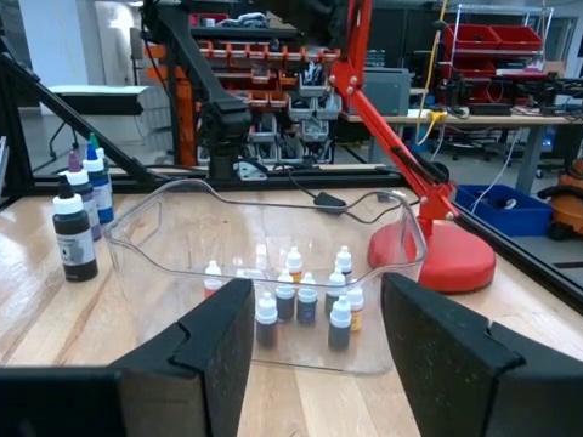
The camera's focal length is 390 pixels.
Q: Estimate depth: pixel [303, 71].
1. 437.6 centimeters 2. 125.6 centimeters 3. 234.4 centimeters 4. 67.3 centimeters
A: 3
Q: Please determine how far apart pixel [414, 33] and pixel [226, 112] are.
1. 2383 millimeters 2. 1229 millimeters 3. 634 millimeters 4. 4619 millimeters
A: 4
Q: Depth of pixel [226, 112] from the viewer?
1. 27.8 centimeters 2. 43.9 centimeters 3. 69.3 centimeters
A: 3
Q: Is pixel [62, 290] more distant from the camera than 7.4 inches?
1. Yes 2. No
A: 1
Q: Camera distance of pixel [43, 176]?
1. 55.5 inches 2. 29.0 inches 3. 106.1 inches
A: 2
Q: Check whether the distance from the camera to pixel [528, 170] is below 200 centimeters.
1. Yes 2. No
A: 2
